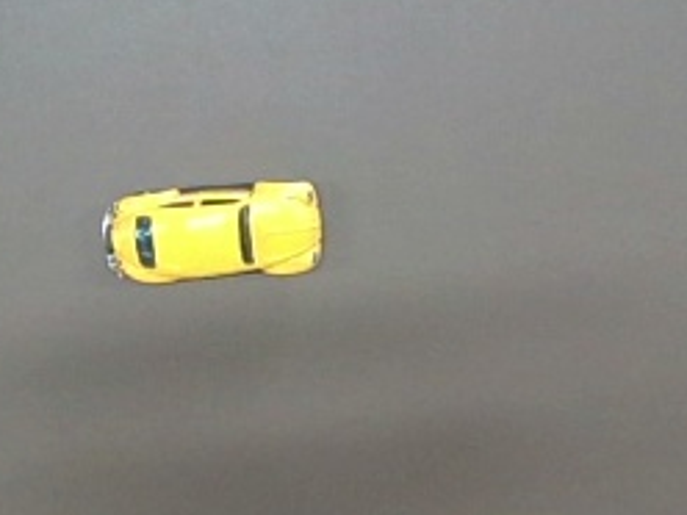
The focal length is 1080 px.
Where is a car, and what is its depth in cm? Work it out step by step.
Location: (167, 236)
Endpoints: (103, 239), (321, 225)
Apparent size = sqrt((321 - 103)^2 + (239 - 225)^2) = 218 px
Real size ≈ 11.1 cm
Distance = focal length * real size / apparent size = 1080 * 11.1 / 218 = 55.0 cm
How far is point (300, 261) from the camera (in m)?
0.551
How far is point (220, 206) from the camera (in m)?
0.536
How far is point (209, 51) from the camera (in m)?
0.544
